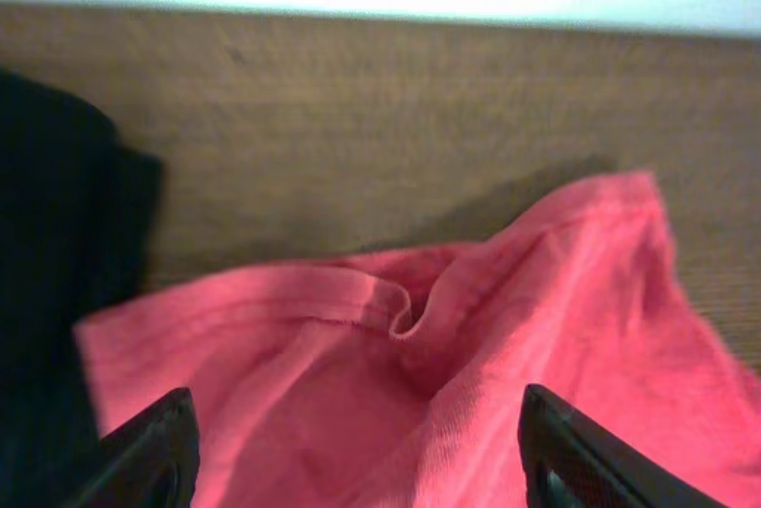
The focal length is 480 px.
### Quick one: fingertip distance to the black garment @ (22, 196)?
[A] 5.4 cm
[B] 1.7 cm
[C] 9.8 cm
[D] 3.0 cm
[C] 9.8 cm

